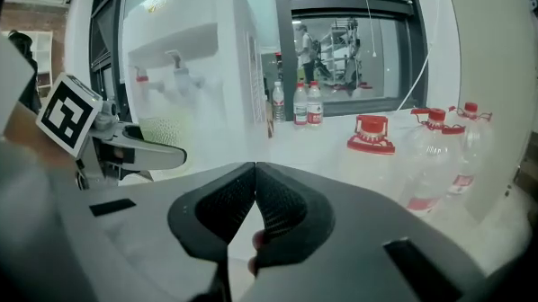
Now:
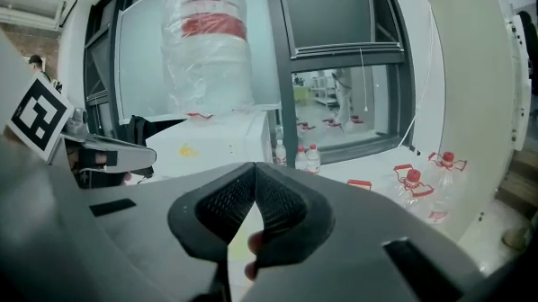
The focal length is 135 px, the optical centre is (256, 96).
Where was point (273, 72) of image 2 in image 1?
[273, 14]
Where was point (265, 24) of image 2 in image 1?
out of view
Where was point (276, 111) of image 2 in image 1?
[276, 54]
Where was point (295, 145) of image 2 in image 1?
[296, 89]
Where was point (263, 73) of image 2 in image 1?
[262, 16]
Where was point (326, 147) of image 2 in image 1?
[329, 102]
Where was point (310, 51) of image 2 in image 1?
out of view
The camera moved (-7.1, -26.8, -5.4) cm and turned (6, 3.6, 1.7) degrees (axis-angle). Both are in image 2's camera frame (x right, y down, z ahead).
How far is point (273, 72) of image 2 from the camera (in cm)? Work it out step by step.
In image 1: (273, 14)
Lens distortion: too large to triangulate
Depth ~ 86.6 cm
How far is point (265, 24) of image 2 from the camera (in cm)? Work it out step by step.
In image 1: out of view, so can't triangulate
Depth ~ 85.2 cm
